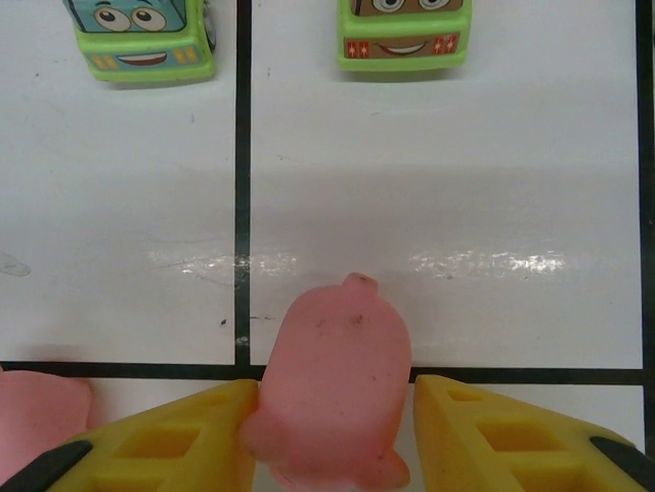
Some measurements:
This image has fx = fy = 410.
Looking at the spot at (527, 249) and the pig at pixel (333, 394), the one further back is the spot at (527, 249).
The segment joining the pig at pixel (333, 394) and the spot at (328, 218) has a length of 1.7 inches.
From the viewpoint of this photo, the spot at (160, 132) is 4.1 inches away.
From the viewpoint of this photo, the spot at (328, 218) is 4.0 inches away.
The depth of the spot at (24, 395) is 3.4 inches.
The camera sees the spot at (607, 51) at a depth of 3.9 inches.
